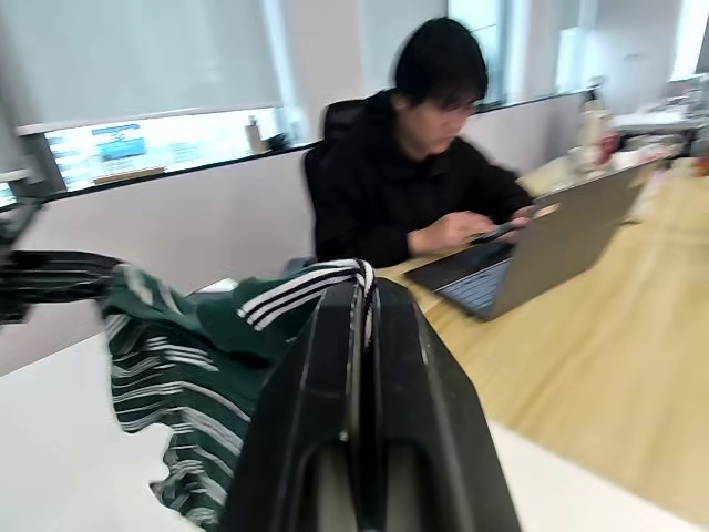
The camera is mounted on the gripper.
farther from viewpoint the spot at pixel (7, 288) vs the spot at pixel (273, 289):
the spot at pixel (7, 288)
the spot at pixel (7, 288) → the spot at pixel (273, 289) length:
22.4 centimeters
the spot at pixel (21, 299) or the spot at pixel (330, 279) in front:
the spot at pixel (330, 279)
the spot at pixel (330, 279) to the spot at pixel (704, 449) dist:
49.4 centimeters
